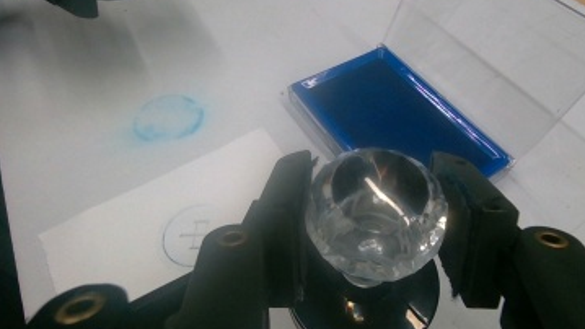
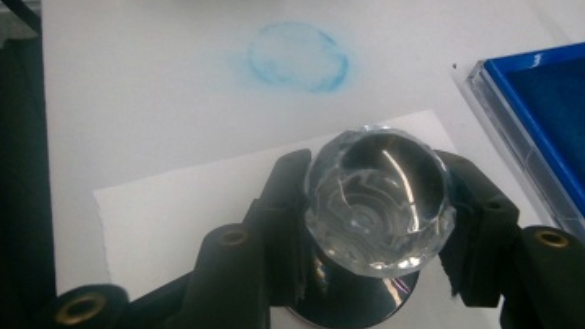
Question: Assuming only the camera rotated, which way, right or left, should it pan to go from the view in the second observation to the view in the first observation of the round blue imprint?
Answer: Right

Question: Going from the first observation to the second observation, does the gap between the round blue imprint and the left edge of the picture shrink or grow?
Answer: Grow

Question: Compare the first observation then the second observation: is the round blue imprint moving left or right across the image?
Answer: Right

